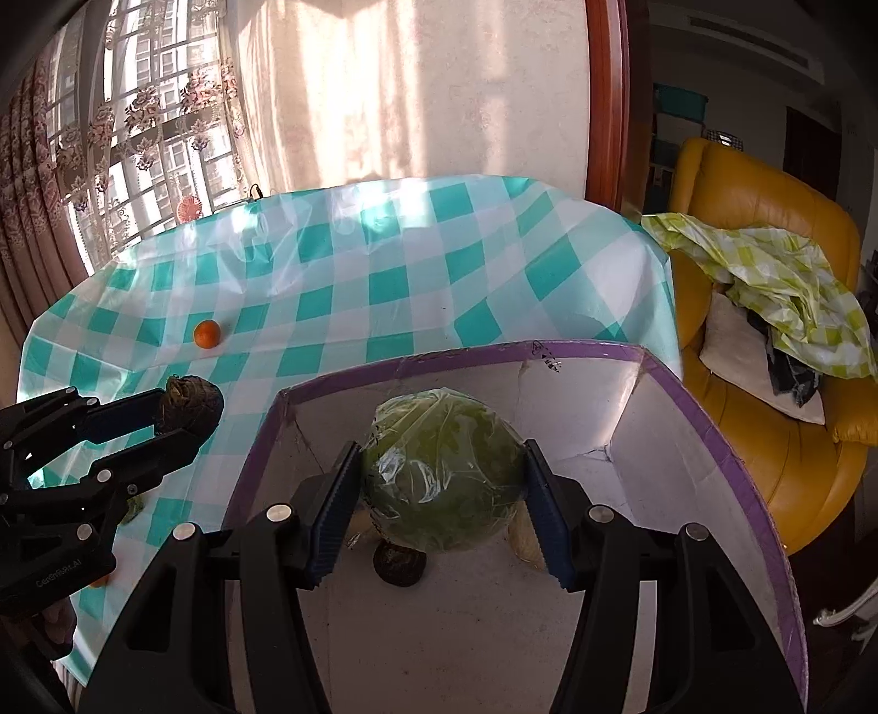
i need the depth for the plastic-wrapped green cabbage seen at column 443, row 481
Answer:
Roughly 9.1 cm from the viewpoint.
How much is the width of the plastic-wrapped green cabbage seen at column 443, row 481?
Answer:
That'd be about 5.0 cm.
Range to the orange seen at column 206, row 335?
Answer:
About 40.8 cm.
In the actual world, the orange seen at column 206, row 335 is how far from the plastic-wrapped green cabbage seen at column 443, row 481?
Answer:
roughly 47.5 cm
